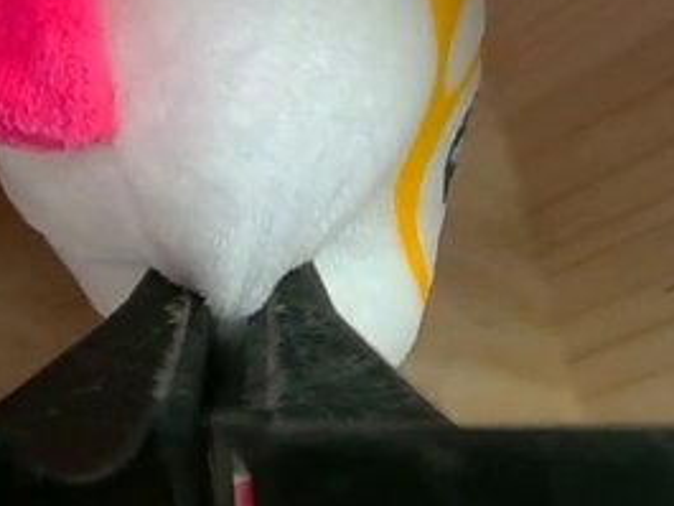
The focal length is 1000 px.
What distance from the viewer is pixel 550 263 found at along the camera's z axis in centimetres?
34.0

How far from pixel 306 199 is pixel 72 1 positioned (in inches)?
1.30

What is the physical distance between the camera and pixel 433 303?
29.0 cm

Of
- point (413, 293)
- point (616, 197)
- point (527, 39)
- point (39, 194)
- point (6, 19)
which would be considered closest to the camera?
point (6, 19)

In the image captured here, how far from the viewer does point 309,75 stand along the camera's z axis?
0.106 m

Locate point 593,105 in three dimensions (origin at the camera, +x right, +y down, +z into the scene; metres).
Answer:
(0.087, -0.050, 0.340)

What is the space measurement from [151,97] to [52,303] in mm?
96

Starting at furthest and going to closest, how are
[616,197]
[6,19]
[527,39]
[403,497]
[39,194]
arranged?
[527,39] → [616,197] → [39,194] → [6,19] → [403,497]

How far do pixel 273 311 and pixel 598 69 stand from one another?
262 mm

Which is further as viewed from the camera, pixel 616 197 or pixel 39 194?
pixel 616 197

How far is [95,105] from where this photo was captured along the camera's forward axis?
3.93 inches

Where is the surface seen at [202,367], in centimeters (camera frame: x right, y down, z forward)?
(-1.3, 1.0, 9.4)

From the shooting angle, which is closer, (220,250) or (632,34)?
(220,250)

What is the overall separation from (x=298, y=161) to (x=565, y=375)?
236 millimetres

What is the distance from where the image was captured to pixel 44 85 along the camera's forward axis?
0.094 metres

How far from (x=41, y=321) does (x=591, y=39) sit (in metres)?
0.233

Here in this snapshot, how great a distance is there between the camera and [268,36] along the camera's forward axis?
0.340 feet

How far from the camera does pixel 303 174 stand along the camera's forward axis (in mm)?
108

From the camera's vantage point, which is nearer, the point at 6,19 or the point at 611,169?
the point at 6,19

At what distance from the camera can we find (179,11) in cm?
10.1

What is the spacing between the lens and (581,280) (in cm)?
33.0

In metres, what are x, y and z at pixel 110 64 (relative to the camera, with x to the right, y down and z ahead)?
(-0.024, -0.020, 0.101)
